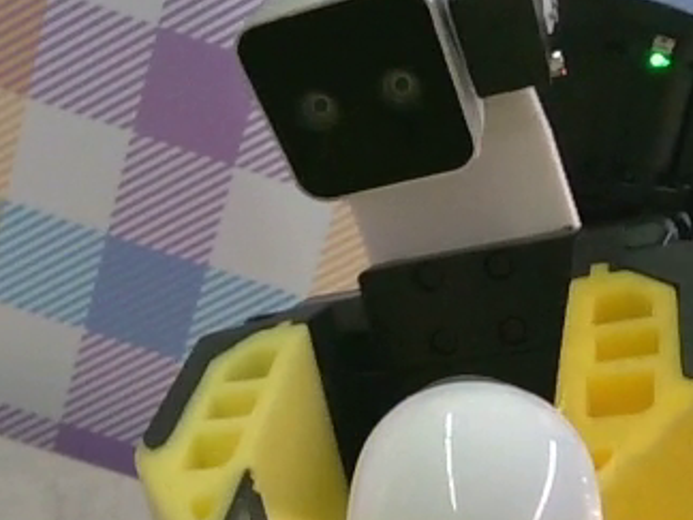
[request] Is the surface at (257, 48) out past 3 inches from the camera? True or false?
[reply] True
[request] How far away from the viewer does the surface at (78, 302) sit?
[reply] Approximately 29.6 inches
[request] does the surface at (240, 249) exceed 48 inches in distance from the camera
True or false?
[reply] False
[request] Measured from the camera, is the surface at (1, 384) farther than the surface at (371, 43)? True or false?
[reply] True
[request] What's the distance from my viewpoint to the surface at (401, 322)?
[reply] Approximately 7.4 inches
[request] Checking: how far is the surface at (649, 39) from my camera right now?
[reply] Approximately 9.1 inches
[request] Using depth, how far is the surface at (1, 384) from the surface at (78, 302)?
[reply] Approximately 4.1 inches
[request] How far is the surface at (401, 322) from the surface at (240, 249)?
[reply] Approximately 21.5 inches
